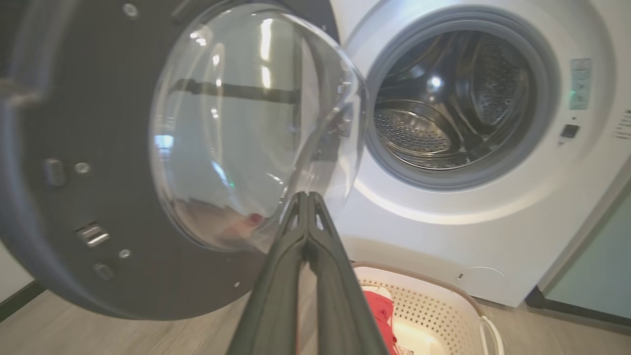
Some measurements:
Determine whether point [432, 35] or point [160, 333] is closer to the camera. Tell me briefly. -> It looks like point [432, 35] is nearer.
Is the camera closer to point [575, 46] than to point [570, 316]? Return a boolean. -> true
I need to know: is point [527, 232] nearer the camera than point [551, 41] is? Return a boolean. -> false
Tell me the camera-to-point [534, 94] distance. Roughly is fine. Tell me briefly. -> The depth is 39 cm.
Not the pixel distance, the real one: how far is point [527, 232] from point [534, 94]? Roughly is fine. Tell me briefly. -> Best guess: 28 cm.
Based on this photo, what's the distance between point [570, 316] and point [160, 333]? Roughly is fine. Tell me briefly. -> Around 104 cm, point to point.
